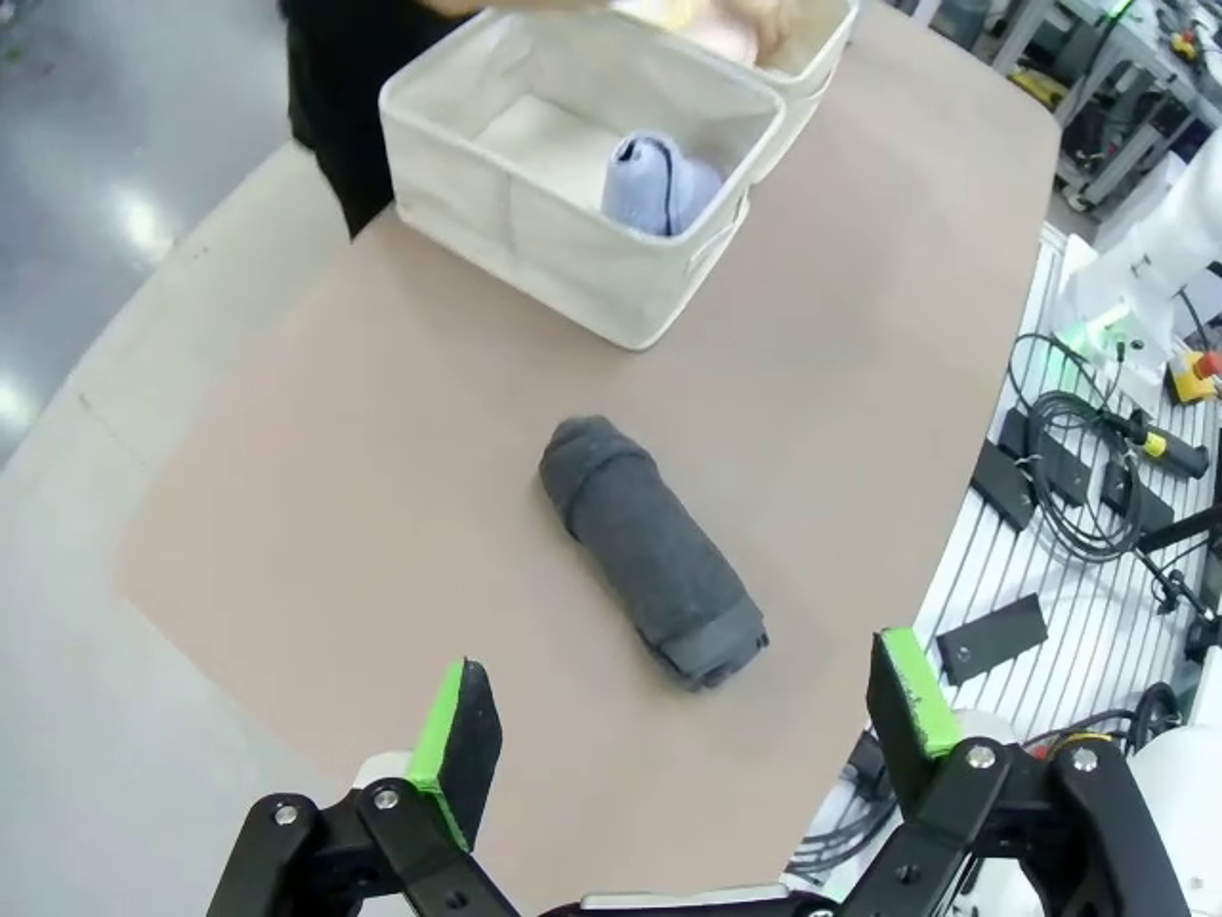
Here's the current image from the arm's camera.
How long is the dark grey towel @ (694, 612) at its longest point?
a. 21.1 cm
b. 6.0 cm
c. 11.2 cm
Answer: a
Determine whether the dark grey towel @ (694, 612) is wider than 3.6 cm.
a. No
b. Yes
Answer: b
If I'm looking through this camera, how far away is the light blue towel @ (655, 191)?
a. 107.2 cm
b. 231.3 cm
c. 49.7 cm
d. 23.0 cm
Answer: c
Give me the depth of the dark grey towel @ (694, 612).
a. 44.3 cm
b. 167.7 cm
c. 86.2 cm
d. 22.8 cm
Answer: a
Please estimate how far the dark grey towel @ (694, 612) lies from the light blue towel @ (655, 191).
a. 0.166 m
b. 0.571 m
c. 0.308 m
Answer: c
